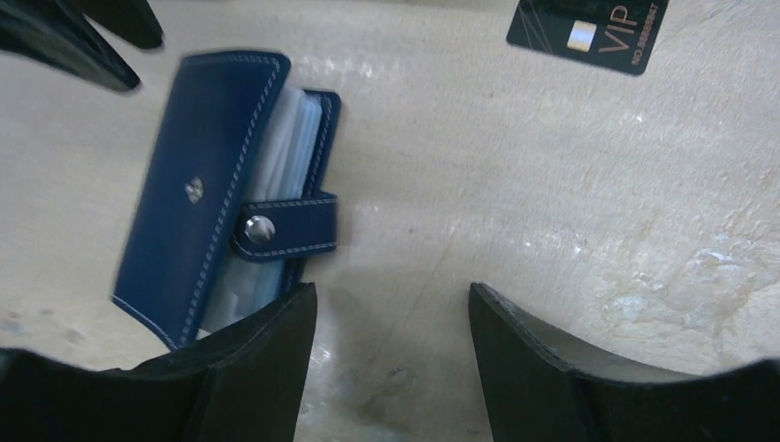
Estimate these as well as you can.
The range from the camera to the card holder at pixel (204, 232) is 0.131 metres.
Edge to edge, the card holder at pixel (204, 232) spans 0.078 metres.
